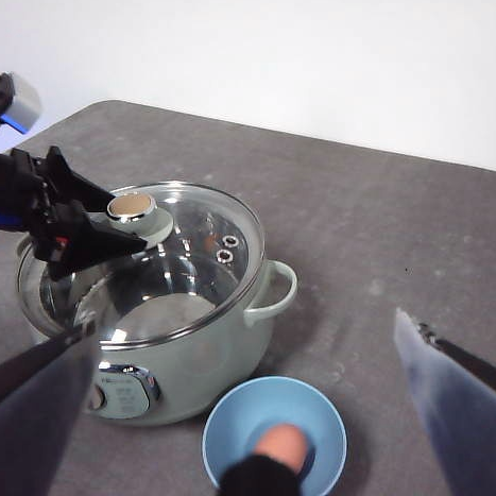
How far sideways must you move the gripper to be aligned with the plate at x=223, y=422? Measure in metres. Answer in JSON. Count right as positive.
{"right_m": -0.024}
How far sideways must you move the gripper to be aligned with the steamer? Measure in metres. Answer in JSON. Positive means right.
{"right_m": -0.024}
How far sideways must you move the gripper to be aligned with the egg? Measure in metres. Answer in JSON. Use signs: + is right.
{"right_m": 0.025}
